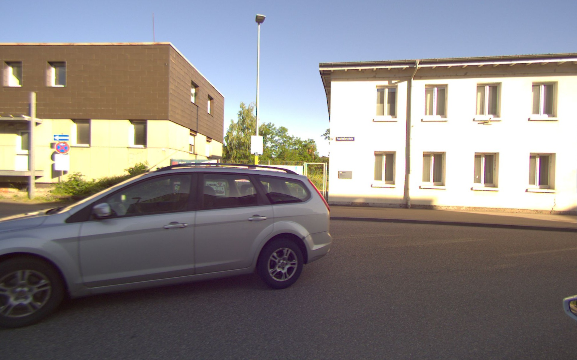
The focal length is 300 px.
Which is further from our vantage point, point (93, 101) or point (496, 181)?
point (93, 101)

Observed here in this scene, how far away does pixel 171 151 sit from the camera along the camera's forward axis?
50.5ft

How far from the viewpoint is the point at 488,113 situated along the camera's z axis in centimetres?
1346

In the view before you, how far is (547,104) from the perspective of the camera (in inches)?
524

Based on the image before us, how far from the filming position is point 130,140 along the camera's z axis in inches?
601

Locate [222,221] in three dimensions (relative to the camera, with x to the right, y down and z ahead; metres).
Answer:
(-0.79, 0.43, 3.43)

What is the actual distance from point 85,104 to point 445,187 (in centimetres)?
1788

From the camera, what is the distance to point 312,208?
13.0 ft

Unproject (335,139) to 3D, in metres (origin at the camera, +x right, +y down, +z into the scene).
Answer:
(2.19, -2.00, 14.39)

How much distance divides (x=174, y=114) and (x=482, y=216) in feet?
48.0

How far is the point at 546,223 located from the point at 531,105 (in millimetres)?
6645

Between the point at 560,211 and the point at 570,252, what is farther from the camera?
the point at 560,211

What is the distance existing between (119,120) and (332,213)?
1454 cm

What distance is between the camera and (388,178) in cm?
1438

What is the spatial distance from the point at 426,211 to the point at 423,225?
9.87ft

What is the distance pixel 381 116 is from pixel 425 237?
802cm

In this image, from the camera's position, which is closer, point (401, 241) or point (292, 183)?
point (292, 183)

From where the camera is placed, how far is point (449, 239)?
7112mm

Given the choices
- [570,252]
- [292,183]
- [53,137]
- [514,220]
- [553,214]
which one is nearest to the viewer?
[292,183]

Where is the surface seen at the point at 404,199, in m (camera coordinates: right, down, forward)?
(5.36, 0.80, 13.92)

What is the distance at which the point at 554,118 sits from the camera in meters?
12.9

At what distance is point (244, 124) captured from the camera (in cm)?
5009

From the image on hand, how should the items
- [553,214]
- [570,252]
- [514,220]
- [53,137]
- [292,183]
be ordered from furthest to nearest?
[53,137] → [553,214] → [514,220] → [570,252] → [292,183]
